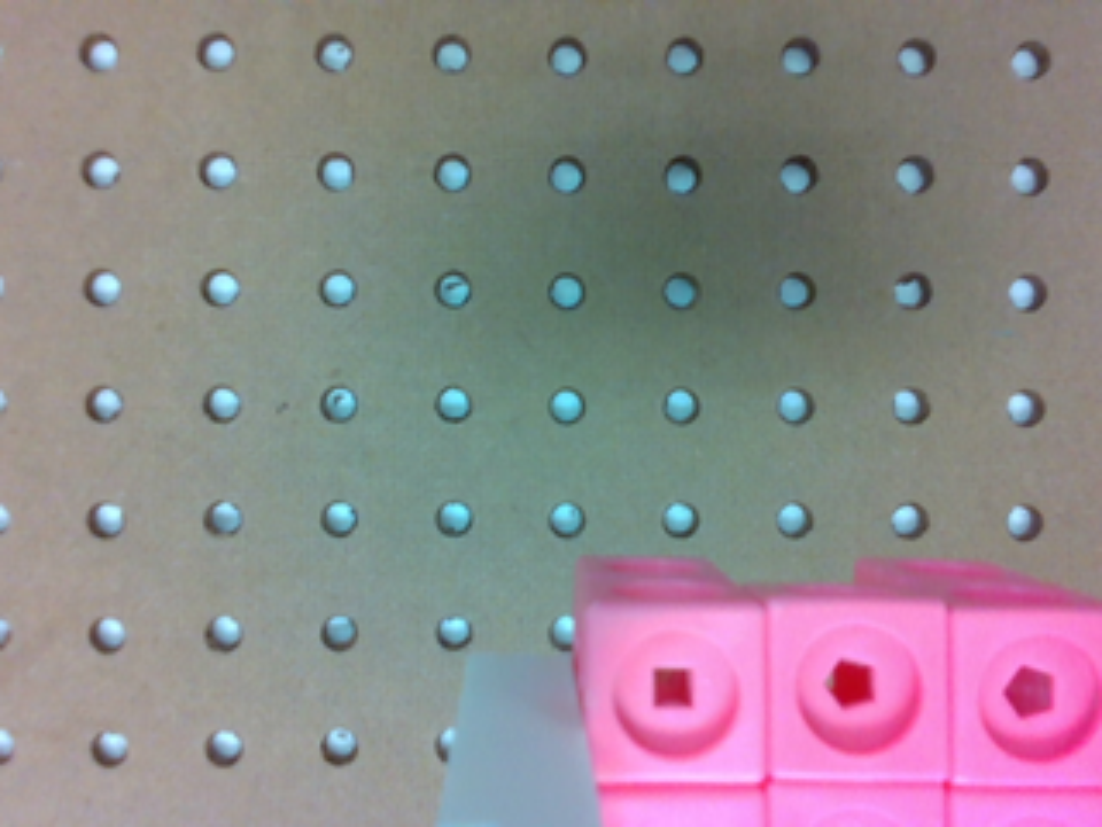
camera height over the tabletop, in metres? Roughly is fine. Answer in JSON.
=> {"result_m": 0.23}
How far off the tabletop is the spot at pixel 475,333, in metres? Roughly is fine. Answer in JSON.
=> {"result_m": 0.00}
